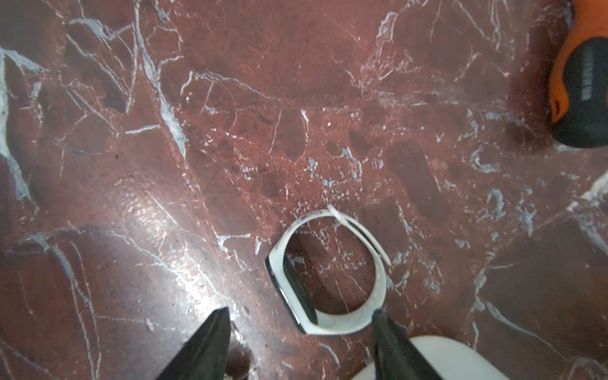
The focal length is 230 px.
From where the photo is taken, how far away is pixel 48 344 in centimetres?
14.4

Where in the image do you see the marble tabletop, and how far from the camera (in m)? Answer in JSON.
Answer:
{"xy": [149, 162], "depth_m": 0.141}

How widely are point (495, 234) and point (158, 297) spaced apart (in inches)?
8.25

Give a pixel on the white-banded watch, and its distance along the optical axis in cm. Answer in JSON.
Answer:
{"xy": [288, 292], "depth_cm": 12.6}

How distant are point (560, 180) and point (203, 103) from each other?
0.219 m

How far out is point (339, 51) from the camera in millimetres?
140

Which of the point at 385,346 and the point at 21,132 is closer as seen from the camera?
the point at 385,346

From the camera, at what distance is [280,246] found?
0.418 ft

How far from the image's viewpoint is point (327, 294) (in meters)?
0.146

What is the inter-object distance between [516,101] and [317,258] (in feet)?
0.485

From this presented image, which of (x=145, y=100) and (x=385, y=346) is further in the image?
(x=145, y=100)

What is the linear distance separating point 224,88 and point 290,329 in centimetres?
14.4

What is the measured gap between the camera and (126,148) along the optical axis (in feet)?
0.460

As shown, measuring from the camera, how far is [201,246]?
143 mm

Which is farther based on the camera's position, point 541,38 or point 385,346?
point 541,38

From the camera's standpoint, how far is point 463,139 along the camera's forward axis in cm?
14.4

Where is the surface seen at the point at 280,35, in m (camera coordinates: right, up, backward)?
(-0.014, 0.087, -0.139)

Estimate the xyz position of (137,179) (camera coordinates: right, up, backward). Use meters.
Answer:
(-0.103, 0.006, -0.141)

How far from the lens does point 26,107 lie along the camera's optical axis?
13.8 cm
